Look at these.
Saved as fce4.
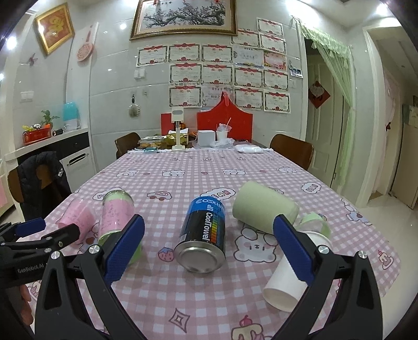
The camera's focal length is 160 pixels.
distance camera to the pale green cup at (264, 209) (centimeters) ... 24.7
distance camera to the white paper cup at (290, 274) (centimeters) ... 12.8
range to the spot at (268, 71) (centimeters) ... 118.7
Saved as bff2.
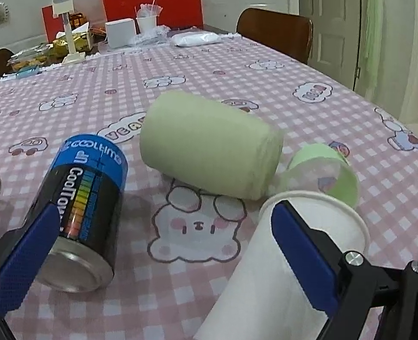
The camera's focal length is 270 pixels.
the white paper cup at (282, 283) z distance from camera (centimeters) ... 10.8
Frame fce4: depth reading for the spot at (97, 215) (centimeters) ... 29.6
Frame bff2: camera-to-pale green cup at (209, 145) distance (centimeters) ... 19.8
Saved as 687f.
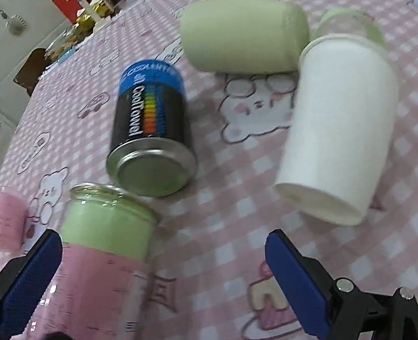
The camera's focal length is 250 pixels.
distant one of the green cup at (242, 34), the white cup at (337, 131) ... green cup
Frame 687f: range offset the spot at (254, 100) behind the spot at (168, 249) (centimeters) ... 4.6
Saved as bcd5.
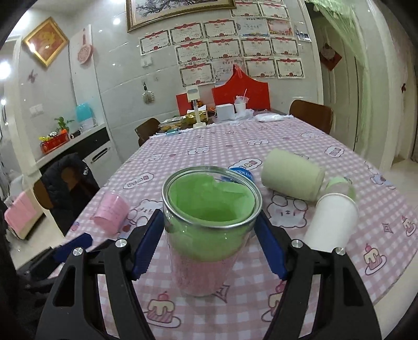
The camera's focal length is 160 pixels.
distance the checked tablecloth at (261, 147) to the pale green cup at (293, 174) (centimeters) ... 27.4
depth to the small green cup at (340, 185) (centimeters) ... 18.5
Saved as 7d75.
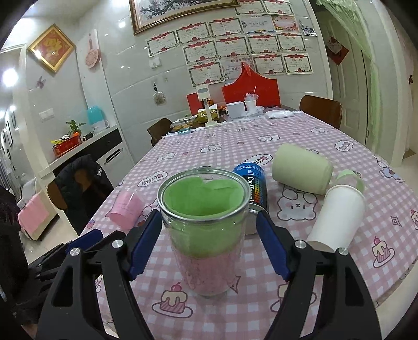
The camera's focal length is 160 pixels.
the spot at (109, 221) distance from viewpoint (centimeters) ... 32.6
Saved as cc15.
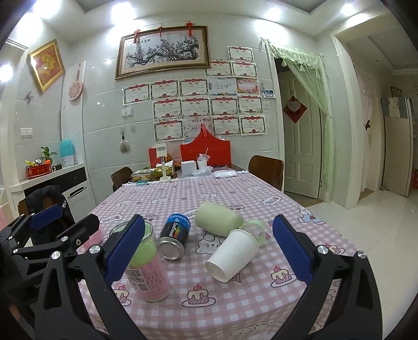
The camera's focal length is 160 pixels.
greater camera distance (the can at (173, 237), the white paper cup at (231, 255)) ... can
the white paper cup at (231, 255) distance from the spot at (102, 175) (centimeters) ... 165.2
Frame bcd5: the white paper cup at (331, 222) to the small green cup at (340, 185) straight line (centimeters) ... 8.5
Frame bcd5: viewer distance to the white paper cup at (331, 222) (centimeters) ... 13.9
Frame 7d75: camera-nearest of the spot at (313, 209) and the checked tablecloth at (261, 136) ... spot at (313, 209)
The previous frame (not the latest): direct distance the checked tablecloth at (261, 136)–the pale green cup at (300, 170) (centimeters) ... 35.5
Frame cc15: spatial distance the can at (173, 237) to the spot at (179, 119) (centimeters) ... 130.7
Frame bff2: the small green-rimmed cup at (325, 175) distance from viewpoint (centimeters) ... 17.3
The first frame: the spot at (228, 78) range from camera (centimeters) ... 120.3
